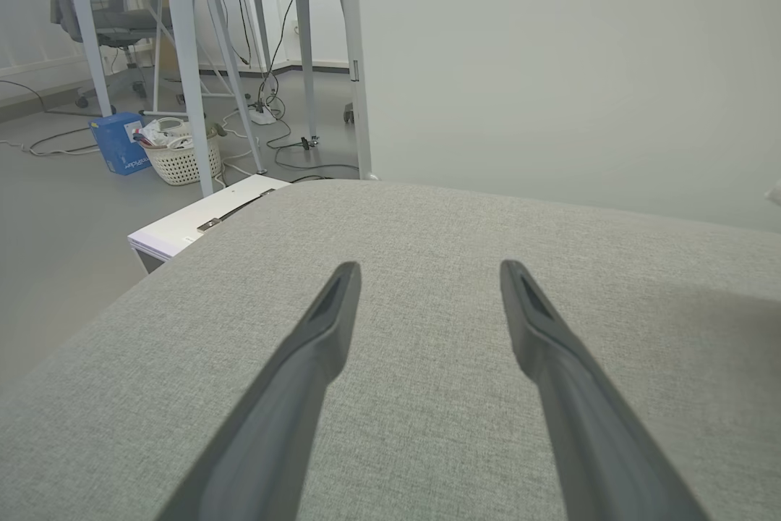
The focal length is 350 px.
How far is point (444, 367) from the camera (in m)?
0.212
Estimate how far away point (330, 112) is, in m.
1.966
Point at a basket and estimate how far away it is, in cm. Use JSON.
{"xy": [182, 155], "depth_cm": 116.7}
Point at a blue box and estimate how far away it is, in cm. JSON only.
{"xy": [121, 142], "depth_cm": 124.9}
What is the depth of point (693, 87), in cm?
47.0
